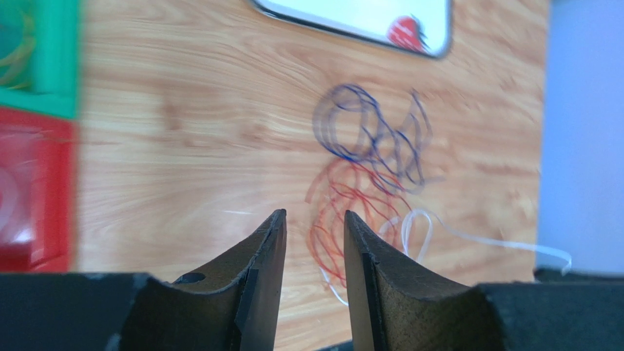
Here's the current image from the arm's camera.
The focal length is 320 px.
Input: Distance of the red coils located at (x=344, y=198) from the lens? (Unit: millimetres) A rough figure will do.
Output: 428 mm
Input: I want to know how far pixel (x=451, y=190) is from the camera. (Unit: millimetres) A rough figure will do.
Output: 551 mm
Input: Out of pixel (x=271, y=130) and pixel (x=41, y=147), which one is the farther away?
Output: pixel (x=271, y=130)
Input: From the camera's point of view, which is nearer: pixel (x=88, y=129) or pixel (x=267, y=106)?
Output: pixel (x=88, y=129)
Input: Depth of pixel (x=266, y=23) from the viewer? (Unit: millimetres) A rough figure will do.
Output: 361 mm
Input: Can you estimate how far the red coils located at (x=344, y=198) is from pixel (x=265, y=207)? (Unit: millimetres) A rough figure will do.
Output: 114 mm
Input: What is the Euclidean distance between pixel (x=451, y=190) and pixel (x=271, y=130)? (Unit: millimetres) A rough figure will do.
Output: 350 mm
